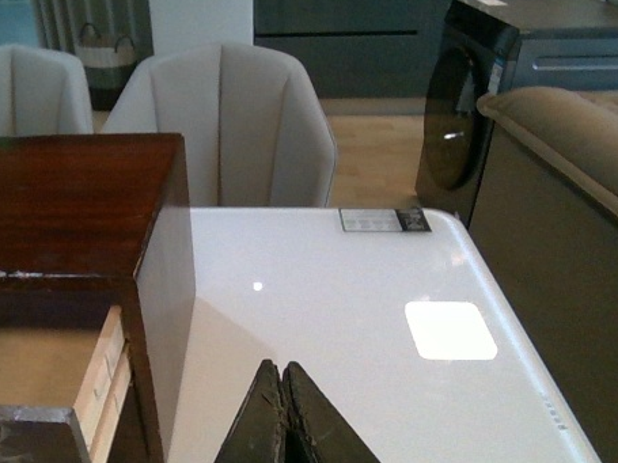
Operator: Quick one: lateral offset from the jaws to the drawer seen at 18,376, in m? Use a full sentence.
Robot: The TCP must translate sideways to align with the drawer seen at 18,376, by 0.17 m to the left.
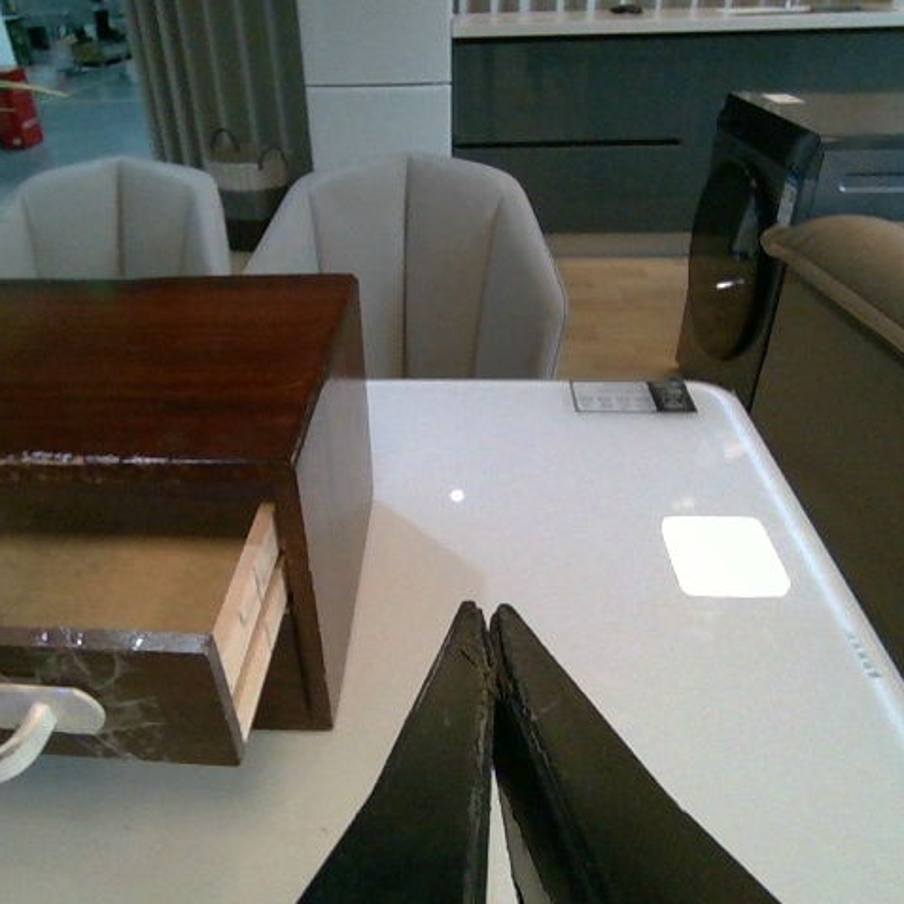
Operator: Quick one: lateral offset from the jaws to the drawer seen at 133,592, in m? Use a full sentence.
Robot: The TCP must translate sideways to align with the drawer seen at 133,592, by 0.17 m to the left.
